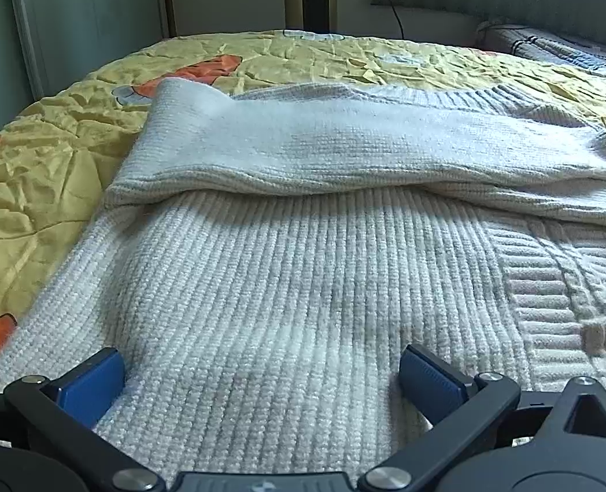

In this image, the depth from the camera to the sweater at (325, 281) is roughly 18.7 cm.
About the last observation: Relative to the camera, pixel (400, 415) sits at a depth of 13.2 cm.
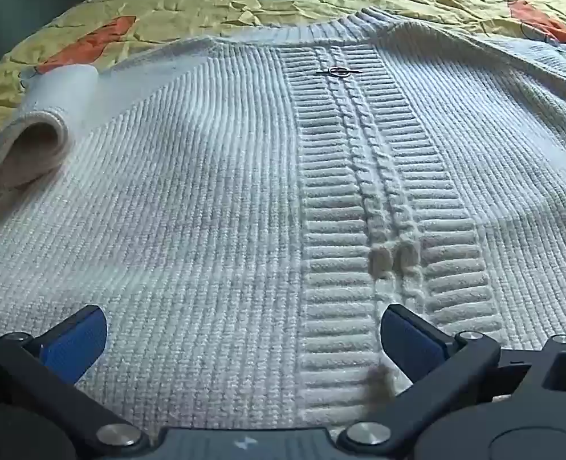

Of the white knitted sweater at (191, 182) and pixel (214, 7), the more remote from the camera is pixel (214, 7).
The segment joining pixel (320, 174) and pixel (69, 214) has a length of 15.2 cm.
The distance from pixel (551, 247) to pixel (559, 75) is 19.1 cm.
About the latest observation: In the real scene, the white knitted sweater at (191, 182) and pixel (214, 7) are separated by 40.5 cm, point to point.
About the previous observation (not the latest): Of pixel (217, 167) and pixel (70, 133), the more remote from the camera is pixel (70, 133).
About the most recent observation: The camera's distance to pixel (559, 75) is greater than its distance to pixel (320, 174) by 4.3 cm.
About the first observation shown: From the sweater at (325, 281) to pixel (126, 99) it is 33.5 cm.
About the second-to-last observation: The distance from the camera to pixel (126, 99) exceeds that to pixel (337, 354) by 25.2 cm.
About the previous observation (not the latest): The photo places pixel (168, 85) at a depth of 31.9 cm.
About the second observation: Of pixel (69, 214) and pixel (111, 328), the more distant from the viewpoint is pixel (69, 214).
